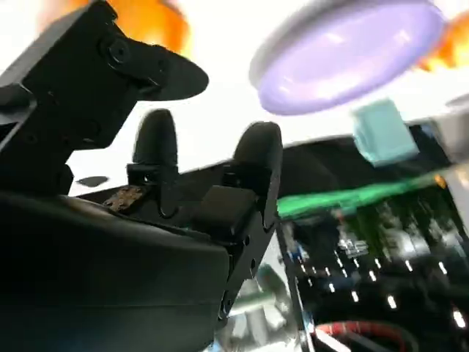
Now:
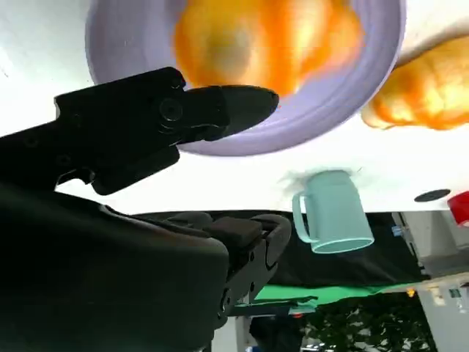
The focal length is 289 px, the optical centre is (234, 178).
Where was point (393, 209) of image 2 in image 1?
[424, 114]
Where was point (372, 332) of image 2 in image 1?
[401, 219]
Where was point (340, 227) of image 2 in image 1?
[389, 141]
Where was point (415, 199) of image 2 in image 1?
[443, 103]
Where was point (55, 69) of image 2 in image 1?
[219, 85]
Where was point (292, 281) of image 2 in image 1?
[338, 186]
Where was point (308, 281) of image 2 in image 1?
[352, 183]
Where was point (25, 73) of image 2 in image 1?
[201, 91]
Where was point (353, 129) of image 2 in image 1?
hidden
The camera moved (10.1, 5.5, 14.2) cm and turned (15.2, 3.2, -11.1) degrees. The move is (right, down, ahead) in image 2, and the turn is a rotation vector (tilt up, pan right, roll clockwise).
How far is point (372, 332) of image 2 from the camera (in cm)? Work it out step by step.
In image 1: (401, 219)
Lens distortion: small
Corrected for the turn = (401, 219) rotated by (-15.2, -3.2, 11.1) degrees = (375, 332)
Shift in x = 375 − 372 = 3 px, too small to triangulate
Depth by eye ≈ 328.6 cm
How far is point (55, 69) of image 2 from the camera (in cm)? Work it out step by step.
In image 1: (219, 85)
Lens distortion: small
Corrected for the turn = (219, 85) rotated by (-15.2, -3.2, 11.1) degrees = (214, 162)
Shift in x = 214 − 55 = 159 px
Pixels from centre = 214 − 234 = -20 px
Depth = (focal length × move right − pixels from centre × move ahead) ÷ shift = (289 × 10.1 − (-20) × 14.2) ÷ 159 = (2918.9 − (-284)) ÷ 159 = 3202.9 ÷ 159 = 20.1 cm
